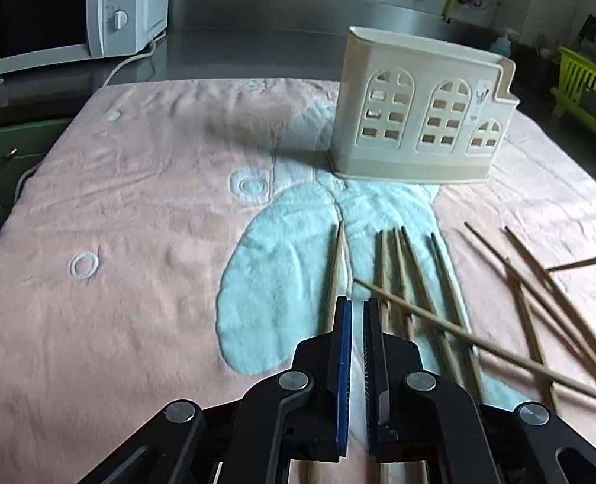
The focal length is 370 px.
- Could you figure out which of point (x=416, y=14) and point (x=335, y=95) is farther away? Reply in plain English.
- Between point (x=335, y=95) and point (x=416, y=14), the one that lies farther from the camera is point (x=416, y=14).
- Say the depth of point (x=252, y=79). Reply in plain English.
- The range from the camera to point (x=252, y=79) is 22 inches.
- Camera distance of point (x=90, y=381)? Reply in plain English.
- The range from the camera to point (x=90, y=381) is 7 inches.
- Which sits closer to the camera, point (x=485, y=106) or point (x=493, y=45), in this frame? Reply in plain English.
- Of point (x=485, y=106) and point (x=493, y=45), nearest the camera position is point (x=485, y=106).
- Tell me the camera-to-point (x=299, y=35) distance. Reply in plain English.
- In camera coordinates, point (x=299, y=35) has a depth of 36 inches.
